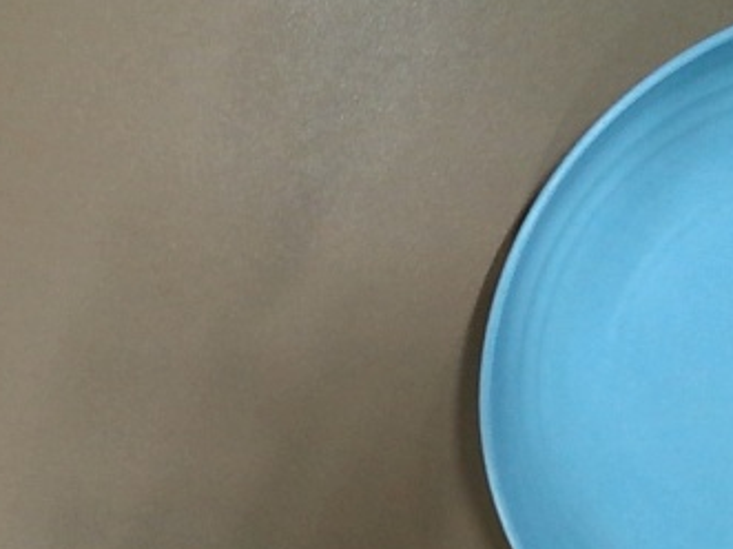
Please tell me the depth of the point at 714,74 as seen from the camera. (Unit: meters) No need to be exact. 0.23 m
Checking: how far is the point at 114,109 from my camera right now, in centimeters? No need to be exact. 24 cm
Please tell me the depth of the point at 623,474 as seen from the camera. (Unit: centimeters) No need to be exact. 25 cm
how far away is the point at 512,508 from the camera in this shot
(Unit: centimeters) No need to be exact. 23 cm
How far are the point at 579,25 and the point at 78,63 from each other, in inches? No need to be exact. 5 in
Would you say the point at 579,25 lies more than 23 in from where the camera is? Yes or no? No
